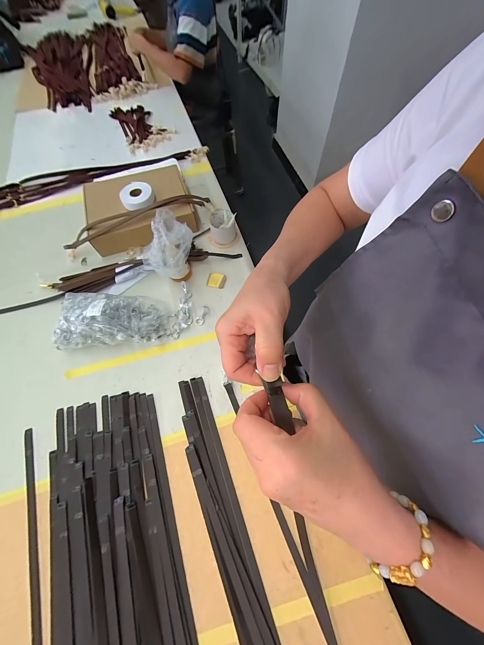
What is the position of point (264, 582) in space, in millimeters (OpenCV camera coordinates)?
(43, 484, 450)

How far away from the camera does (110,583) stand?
439mm

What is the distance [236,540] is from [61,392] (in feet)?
1.733

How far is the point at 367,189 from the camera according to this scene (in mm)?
275

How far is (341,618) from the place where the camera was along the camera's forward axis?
427 millimetres

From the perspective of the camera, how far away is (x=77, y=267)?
760 mm

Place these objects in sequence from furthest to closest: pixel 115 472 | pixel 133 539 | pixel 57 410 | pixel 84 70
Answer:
pixel 84 70 → pixel 57 410 → pixel 115 472 → pixel 133 539

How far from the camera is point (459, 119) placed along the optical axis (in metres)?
0.177

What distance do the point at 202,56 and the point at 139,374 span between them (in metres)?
1.630

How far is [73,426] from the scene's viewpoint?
56.8 centimetres

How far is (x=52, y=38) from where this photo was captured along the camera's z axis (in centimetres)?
143.5

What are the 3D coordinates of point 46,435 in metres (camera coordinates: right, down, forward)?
(-0.458, 0.264, 0.566)

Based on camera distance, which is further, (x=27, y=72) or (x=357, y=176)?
(x=27, y=72)

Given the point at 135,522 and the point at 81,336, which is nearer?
the point at 135,522

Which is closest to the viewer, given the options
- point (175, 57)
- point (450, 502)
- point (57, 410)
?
point (450, 502)

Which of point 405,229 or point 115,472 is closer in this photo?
point 405,229

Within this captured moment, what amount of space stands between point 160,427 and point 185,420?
0.202 ft

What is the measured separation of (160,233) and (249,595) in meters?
0.764

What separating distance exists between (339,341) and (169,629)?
60.1cm

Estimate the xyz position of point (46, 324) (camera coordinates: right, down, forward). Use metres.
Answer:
(-0.551, 0.005, 0.680)

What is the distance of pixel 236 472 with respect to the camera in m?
0.529

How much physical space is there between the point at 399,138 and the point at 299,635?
2.442 ft

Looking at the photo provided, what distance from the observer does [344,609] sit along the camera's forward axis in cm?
43.2
